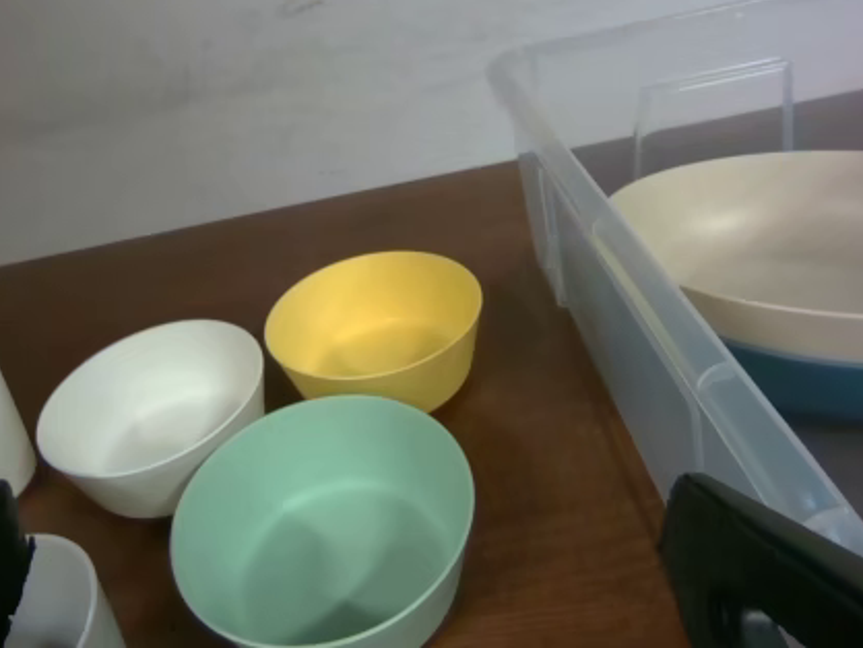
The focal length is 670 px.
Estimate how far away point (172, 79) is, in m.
0.580
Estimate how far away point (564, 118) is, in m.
0.427
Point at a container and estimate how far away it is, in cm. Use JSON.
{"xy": [855, 62], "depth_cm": 41.0}
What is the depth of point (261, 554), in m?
0.296
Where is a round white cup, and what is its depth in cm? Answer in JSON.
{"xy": [157, 399], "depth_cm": 39.3}
